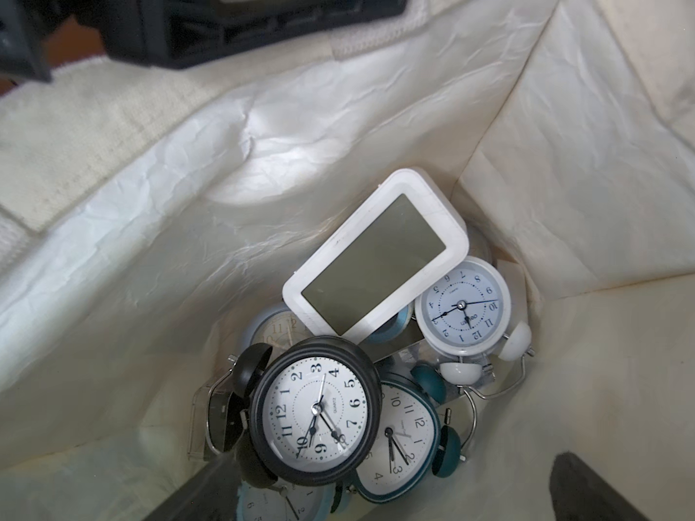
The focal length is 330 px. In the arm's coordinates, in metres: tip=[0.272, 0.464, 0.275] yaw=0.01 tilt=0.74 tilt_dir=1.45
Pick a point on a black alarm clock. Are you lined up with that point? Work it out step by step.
Black alarm clock: at (314, 409)
Spot straight below the gripper: (375, 423)
Offset right in the image ≈ -0.039 m
Offset up in the image ≈ 0.007 m
Image right, in the arm's axes = (cos(yaw), sin(yaw)) = (cos(0.01), sin(0.01)) = (1.000, 0.010)
Image up, in the arm's axes = (-sin(yaw), cos(yaw)) = (-0.010, 1.000)
Move = offset right × image right + offset up × image up = -0.039 × (1.000, 0.010) + 0.007 × (-0.010, 1.000) = (-0.039, 0.007) m
Target = tip + move = (0.272, 0.464) + (-0.039, 0.007) = (0.233, 0.471) m
Distance to move = √((-0.039)² + 0.007²) = 0.040 m
Lined up (within 0.02 m)? 0.040 ≥ 0.02, so no
